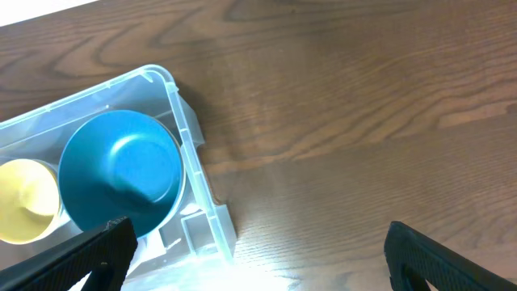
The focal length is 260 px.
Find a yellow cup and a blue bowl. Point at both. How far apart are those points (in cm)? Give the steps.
Yellow cup: at (31, 207), depth ≈ 39.2 cm
Blue bowl: at (121, 173), depth ≈ 39.6 cm
Difference in the image plane ≈ 14.5 cm
Depth difference = 39.6 − 39.2 = 0.4 cm
Distance = √(difference in the image plane² + depth difference²) = √(14.5² + 0.4²) = 14.5 cm
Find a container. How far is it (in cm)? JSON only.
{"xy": [189, 250], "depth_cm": 41.2}
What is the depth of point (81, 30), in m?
0.463
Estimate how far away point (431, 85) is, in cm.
39.8
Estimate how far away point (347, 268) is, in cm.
38.9
